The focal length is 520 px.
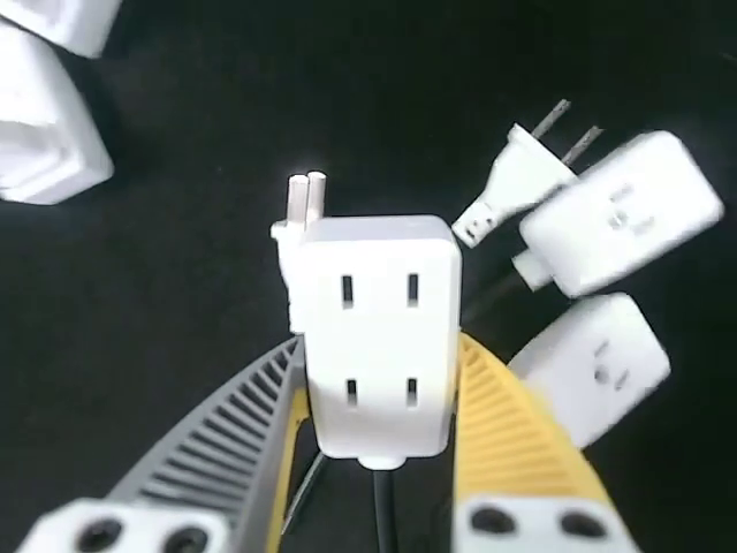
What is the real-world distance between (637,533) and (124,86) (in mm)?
239

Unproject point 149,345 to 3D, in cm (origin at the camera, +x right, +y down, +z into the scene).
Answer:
(-7.5, 2.7, 18.9)

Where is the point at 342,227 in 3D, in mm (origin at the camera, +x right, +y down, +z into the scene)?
(-3, -9, 112)

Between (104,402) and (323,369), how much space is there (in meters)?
0.120

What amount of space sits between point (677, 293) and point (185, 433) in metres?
0.163

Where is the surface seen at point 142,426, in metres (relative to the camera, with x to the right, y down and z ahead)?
(-0.079, 0.058, 0.193)

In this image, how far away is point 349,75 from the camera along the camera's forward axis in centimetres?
17.4

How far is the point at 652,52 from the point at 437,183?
7.9cm

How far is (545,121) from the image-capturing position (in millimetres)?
171

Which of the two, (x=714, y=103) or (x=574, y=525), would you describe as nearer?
(x=574, y=525)

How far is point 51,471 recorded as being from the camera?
19.8cm

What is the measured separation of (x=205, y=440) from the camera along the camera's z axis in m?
0.092

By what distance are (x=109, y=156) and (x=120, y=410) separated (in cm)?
9.2

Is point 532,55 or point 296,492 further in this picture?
point 296,492

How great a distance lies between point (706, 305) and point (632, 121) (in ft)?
0.219

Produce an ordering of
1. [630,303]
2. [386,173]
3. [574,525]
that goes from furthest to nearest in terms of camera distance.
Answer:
[386,173] → [630,303] → [574,525]

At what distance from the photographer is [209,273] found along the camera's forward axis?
185 millimetres

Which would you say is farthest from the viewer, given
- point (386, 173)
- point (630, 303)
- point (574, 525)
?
point (386, 173)

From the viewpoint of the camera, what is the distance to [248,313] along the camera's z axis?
186 mm

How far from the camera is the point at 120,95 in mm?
179

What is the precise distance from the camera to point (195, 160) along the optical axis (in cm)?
18.1

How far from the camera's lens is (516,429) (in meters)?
0.095

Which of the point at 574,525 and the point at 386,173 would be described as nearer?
the point at 574,525
